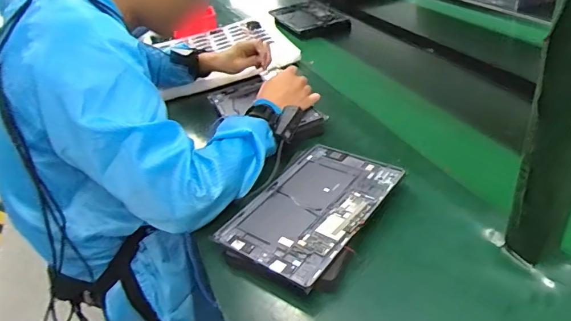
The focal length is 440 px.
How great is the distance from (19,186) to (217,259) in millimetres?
290

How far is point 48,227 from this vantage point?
0.648 m

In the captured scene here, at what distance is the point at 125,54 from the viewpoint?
0.598 m

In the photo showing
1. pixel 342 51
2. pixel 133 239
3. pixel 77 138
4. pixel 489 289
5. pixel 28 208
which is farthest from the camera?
pixel 342 51

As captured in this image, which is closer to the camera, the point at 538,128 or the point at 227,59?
the point at 538,128

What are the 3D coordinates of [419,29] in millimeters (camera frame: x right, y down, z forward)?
(475, -465, 1561)

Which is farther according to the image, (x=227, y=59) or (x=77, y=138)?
(x=227, y=59)

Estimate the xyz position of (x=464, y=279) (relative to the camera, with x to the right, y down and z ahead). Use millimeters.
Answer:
(208, 139, 513)

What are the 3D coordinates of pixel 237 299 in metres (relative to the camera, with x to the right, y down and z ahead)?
(-0.058, 0.168, 0.535)

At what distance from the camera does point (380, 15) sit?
148.3cm

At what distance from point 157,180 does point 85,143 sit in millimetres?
102

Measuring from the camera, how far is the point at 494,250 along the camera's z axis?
0.540 m

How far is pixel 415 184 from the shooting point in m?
0.638

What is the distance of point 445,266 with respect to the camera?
528 mm

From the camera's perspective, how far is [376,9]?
1.467m

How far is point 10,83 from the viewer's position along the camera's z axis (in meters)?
0.594

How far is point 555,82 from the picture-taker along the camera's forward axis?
415mm

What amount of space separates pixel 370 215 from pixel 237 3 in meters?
1.050

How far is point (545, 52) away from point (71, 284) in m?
0.778

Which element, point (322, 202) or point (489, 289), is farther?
point (322, 202)

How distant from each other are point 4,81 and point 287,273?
1.464 ft

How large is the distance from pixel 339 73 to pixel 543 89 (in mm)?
977

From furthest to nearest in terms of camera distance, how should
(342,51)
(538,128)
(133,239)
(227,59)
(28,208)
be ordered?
(342,51) → (227,59) → (133,239) → (28,208) → (538,128)
